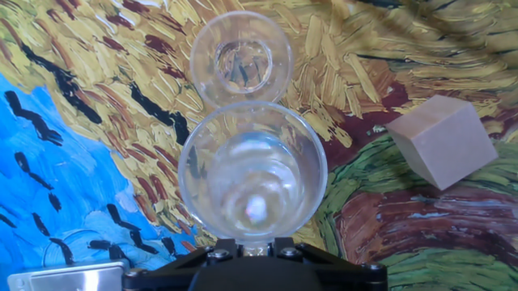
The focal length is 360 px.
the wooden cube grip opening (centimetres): 7.6
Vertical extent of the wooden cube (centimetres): 5.9
